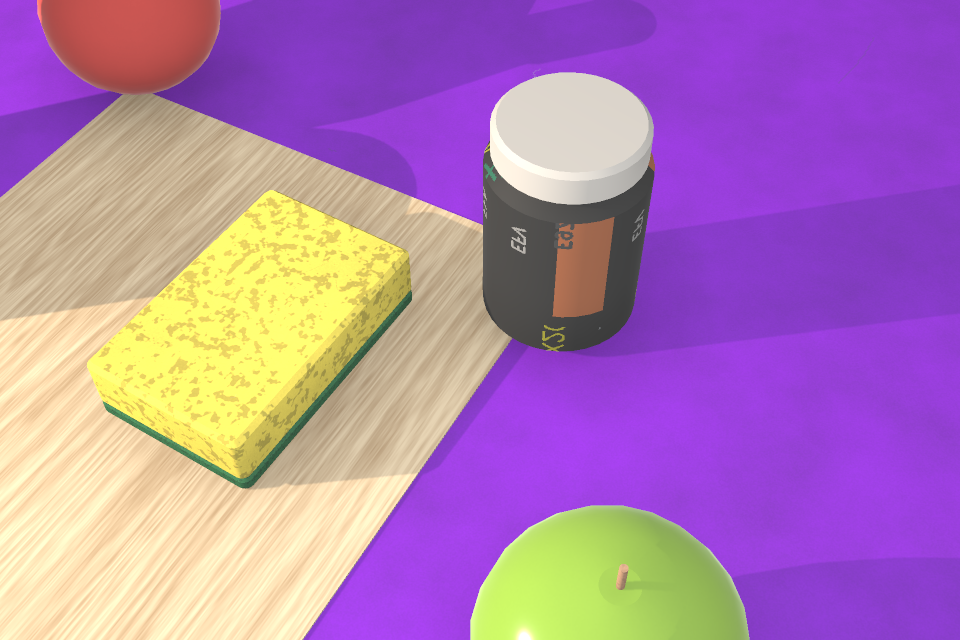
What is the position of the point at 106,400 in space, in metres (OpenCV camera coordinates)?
(-0.141, 0.030, 0.427)

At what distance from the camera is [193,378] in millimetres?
410

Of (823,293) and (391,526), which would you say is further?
(823,293)

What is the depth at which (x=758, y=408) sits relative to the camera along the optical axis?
1.437ft

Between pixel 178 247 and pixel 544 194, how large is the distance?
185 millimetres

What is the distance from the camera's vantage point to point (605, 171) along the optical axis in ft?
1.252

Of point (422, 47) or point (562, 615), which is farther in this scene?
point (422, 47)

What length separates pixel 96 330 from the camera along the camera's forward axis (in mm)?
462

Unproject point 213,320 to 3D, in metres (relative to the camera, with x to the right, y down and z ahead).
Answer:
(-0.100, 0.000, 0.427)

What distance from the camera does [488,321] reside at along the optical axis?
18.31 inches

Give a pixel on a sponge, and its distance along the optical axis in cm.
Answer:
[253, 336], 42.2 cm

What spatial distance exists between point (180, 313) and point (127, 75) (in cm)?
15.1

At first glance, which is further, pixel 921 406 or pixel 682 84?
pixel 682 84

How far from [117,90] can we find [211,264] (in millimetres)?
141

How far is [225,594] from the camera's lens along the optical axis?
387 millimetres

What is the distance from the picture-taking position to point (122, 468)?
0.420 m

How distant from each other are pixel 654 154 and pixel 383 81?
14.1 cm

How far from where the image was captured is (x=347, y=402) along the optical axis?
1.440 feet
